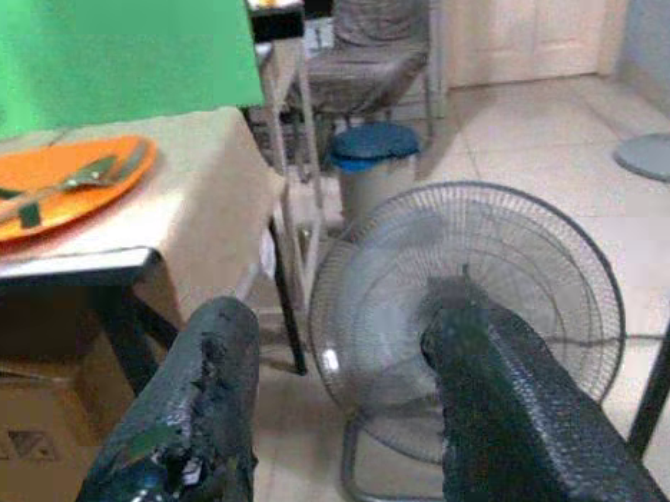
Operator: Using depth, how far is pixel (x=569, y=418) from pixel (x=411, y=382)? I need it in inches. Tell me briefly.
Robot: Approximately 32.6 inches.
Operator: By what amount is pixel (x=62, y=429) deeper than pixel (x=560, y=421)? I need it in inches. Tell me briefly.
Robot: I'd say 21.9 inches.
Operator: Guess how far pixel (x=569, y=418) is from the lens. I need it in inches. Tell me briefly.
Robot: Close to 2.5 inches.
